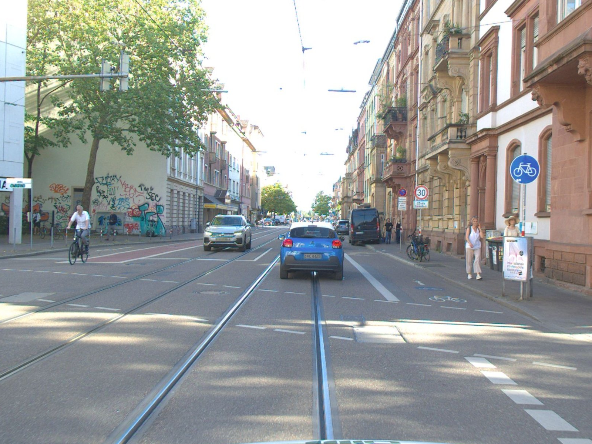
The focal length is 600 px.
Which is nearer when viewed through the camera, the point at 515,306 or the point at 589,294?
the point at 515,306

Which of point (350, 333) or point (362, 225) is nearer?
point (350, 333)

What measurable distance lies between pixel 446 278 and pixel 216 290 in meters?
7.35

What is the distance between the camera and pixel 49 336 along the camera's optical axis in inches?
301

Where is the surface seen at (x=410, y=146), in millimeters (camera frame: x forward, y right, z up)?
(41199, 7940, 5012)

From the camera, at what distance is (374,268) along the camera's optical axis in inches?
796

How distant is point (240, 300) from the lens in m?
11.4

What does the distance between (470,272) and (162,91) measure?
2626 centimetres

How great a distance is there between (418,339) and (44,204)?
4334 cm

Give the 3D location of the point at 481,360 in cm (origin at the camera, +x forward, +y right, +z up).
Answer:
(686, 216, -153)

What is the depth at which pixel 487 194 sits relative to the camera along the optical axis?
21945 mm

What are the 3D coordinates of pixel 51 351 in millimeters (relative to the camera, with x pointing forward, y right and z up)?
(6947, -2778, -1405)

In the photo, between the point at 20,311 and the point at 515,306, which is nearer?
the point at 20,311

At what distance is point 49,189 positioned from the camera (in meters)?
46.0

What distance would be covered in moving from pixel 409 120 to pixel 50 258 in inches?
1037

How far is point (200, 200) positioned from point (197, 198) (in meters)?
2.89

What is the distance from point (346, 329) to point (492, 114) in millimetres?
16069

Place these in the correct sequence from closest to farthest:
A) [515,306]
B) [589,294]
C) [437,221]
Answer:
[515,306]
[589,294]
[437,221]

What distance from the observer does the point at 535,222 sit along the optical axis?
1804 centimetres

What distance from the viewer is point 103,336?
7817 mm

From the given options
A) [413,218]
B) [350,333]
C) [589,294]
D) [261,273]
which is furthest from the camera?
[413,218]

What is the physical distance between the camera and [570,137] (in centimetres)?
1457

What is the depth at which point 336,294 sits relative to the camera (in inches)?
498
